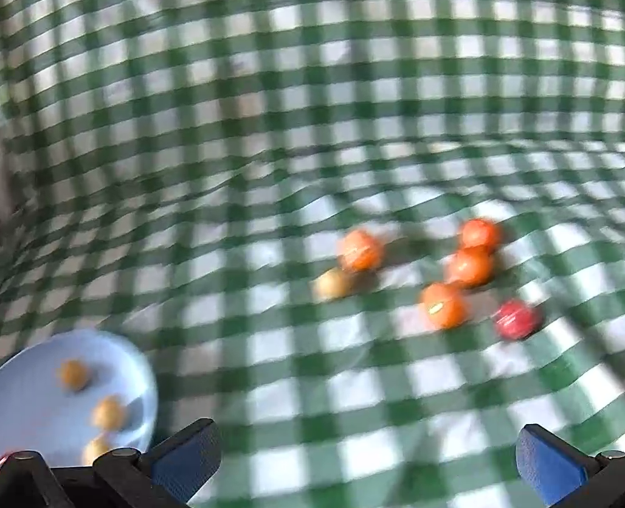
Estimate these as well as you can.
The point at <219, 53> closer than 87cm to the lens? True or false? true
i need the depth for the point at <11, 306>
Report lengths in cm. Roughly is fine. around 45cm
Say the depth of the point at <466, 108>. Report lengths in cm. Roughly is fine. around 60cm
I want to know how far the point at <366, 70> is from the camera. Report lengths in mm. around 579mm
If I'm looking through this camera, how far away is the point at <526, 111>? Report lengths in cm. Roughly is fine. around 59cm
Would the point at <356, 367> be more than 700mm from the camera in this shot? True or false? false
